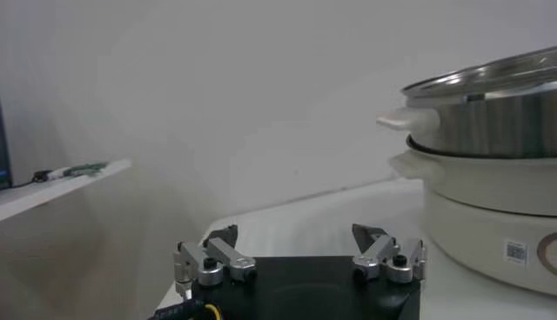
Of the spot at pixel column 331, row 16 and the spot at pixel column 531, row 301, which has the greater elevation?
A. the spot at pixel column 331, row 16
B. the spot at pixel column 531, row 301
A
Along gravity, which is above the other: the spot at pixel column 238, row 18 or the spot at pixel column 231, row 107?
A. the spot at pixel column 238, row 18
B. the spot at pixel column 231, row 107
A
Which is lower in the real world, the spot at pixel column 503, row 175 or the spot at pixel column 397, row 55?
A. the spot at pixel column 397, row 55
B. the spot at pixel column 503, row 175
B
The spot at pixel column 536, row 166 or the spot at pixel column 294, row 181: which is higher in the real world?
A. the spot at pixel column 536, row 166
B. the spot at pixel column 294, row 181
A
